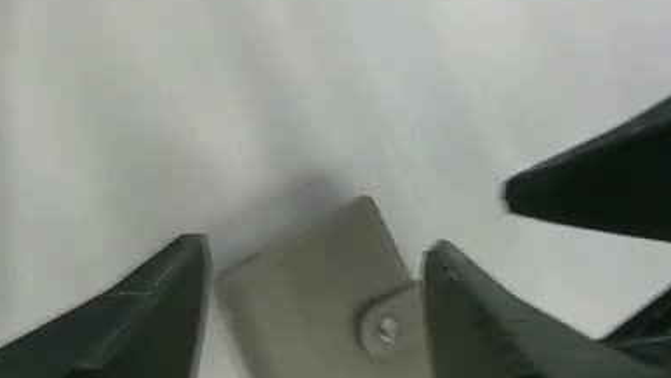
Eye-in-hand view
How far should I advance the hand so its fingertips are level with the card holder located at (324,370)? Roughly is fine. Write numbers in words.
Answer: Thirty millimetres
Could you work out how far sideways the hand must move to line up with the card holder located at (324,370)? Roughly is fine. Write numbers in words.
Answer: Six millimetres right
